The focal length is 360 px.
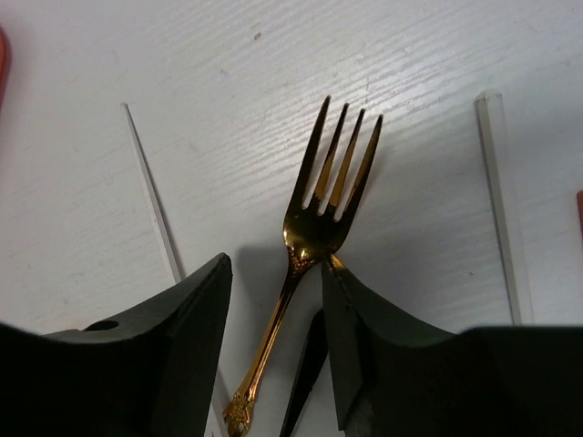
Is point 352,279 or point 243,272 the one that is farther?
point 243,272

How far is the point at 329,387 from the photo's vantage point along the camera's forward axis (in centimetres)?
16.0

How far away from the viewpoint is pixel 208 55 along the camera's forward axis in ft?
0.479

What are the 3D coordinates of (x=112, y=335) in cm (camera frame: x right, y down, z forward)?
(-3.4, 2.1, 6.7)

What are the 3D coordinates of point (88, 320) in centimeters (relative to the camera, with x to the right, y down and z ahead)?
(-10.6, 5.1, 18.5)

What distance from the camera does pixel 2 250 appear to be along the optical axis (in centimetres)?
19.0

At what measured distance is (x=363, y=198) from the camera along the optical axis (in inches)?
5.59

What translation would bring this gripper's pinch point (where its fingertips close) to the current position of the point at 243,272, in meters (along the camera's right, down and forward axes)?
(-0.015, 0.005, 0.010)

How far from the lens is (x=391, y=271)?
14.5 centimetres

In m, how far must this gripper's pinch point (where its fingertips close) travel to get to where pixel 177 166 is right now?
0.062

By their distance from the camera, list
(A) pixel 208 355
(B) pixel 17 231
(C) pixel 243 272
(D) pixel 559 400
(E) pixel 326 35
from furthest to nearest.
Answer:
(B) pixel 17 231 > (C) pixel 243 272 > (E) pixel 326 35 > (A) pixel 208 355 > (D) pixel 559 400

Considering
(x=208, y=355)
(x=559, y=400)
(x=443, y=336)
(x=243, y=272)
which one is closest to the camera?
(x=559, y=400)

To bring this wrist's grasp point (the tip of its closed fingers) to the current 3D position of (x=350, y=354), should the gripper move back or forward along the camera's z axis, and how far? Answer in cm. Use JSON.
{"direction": "back", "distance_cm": 6.1}

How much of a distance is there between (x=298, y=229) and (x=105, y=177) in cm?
9.6

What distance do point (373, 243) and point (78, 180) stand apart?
0.463ft

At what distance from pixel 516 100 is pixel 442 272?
68 mm

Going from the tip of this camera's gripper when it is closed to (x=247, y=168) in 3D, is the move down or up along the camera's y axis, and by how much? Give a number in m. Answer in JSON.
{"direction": "up", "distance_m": 0.040}

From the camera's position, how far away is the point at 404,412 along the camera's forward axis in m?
0.056

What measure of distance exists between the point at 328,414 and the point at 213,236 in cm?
9.7

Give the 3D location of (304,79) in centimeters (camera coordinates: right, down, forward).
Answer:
(0.5, -5.6, 13.9)

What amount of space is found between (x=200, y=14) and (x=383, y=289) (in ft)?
0.443

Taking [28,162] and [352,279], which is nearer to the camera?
[352,279]

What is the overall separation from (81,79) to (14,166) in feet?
0.196

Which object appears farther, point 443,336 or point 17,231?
point 17,231

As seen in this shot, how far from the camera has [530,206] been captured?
129 mm

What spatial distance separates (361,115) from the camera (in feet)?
0.444

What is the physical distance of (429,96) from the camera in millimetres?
130
